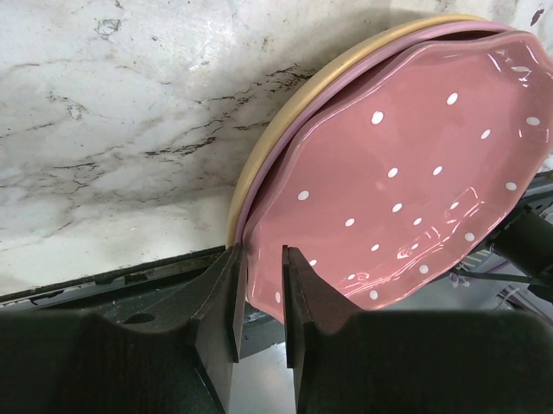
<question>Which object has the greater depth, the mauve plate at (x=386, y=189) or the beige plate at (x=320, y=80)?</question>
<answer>The mauve plate</answer>
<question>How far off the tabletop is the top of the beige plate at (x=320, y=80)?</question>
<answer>3 cm</answer>
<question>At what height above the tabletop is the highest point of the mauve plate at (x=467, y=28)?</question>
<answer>3 cm</answer>
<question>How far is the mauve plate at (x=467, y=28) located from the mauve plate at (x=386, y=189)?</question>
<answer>8 cm</answer>
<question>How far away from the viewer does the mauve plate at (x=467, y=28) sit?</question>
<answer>14 cm</answer>
